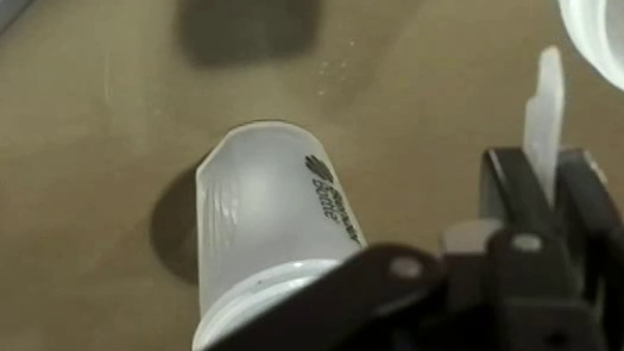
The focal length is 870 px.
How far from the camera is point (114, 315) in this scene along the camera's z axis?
1.715 ft

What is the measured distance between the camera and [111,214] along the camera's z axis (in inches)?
18.71

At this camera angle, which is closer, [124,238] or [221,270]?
[221,270]

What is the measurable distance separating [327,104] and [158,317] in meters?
0.173

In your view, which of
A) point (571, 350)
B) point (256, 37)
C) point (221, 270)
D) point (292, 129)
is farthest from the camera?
point (292, 129)

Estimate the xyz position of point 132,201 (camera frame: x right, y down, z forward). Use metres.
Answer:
(-0.094, 0.013, 0.472)

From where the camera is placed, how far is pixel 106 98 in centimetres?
43.0

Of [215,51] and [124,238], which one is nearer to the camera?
[215,51]

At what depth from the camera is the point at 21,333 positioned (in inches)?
20.38

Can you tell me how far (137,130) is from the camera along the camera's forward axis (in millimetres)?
444

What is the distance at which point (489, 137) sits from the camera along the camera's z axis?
48.5cm

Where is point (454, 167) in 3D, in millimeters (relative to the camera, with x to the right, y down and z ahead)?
(82, -5, 494)

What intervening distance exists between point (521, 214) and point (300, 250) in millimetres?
236

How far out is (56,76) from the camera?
1.371 feet

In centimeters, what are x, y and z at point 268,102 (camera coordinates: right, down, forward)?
(-2.2, -3.7, 44.6)

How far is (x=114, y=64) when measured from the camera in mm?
419

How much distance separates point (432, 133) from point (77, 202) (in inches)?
7.51

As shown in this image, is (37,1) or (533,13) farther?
(533,13)

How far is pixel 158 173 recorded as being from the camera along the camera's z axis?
46.4 centimetres

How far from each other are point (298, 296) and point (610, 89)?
40.4 centimetres

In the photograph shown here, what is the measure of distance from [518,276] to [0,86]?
0.350 metres

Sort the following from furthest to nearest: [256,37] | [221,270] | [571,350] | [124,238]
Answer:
[124,238]
[256,37]
[221,270]
[571,350]

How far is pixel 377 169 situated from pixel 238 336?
380 millimetres
